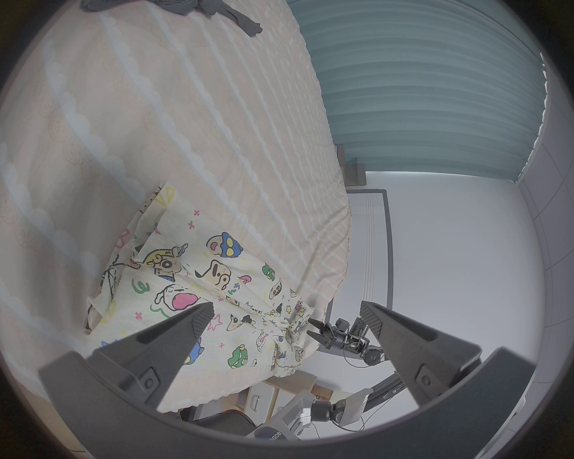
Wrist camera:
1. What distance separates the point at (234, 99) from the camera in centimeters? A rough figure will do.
21
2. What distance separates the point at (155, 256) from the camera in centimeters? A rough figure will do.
11
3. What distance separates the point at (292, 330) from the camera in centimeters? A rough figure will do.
41
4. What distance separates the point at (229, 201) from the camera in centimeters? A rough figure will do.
22
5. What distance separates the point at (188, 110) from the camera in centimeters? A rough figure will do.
14
